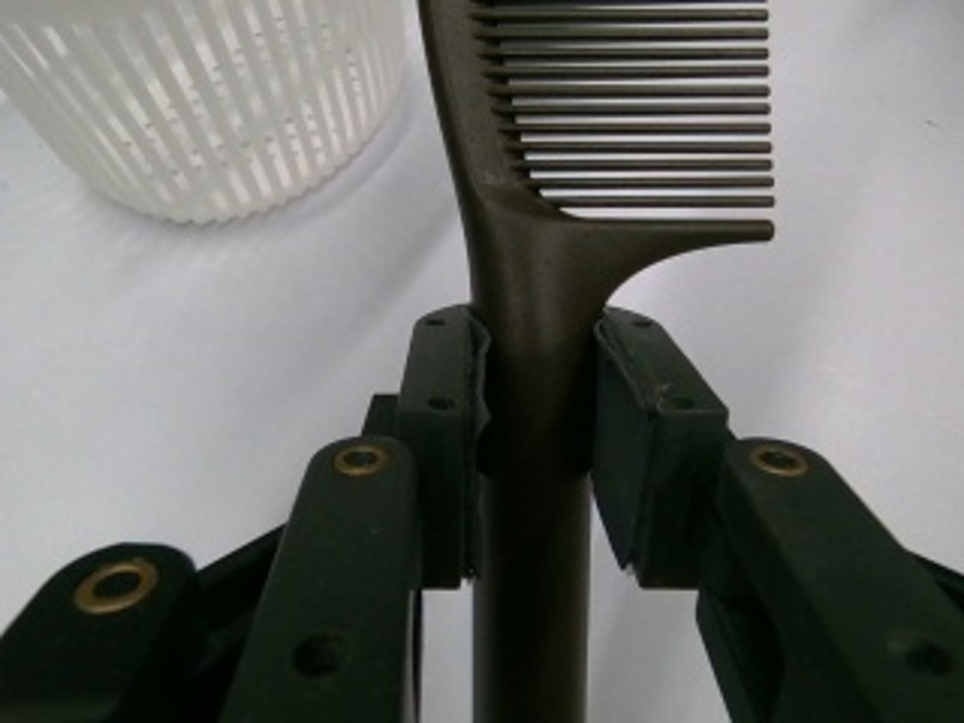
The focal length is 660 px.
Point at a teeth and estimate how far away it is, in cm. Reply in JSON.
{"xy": [613, 73], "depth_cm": 10.0}
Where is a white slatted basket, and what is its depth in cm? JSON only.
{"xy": [206, 100], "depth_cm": 16.9}
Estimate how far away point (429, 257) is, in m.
0.21
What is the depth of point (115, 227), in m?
0.21
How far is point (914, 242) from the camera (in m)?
0.22
